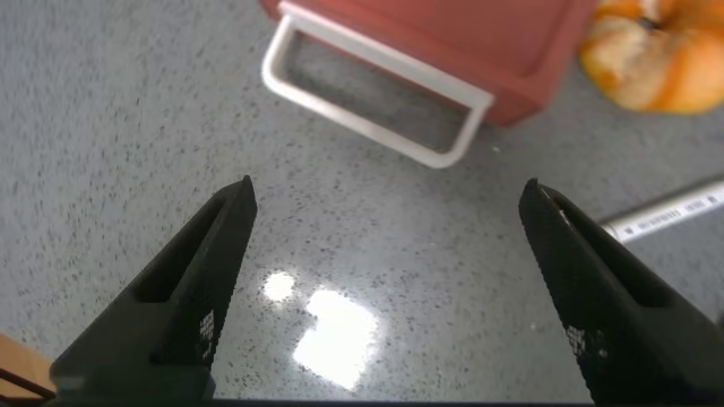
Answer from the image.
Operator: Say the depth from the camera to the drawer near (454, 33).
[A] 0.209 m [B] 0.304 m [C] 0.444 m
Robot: A
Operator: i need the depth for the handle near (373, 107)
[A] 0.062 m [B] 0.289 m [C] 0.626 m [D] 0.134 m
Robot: B
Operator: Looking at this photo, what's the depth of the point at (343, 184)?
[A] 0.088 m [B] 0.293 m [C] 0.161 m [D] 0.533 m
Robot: B
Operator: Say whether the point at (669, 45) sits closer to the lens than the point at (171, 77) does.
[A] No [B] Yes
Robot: B
